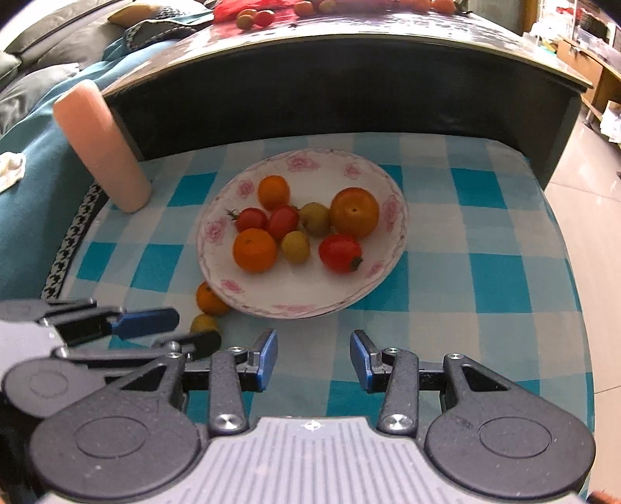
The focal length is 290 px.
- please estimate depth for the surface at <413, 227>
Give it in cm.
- I'd estimate 25.3 cm.
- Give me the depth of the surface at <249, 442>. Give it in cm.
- Its depth is about 5.1 cm.
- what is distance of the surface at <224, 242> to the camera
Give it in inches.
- Depth: 10.2 in.
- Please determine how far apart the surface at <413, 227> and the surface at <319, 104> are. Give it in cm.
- Best guess: 17.8 cm.
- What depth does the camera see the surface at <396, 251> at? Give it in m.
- The surface at <396, 251> sits about 0.205 m away.
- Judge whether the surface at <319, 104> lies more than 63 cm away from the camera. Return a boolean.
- False
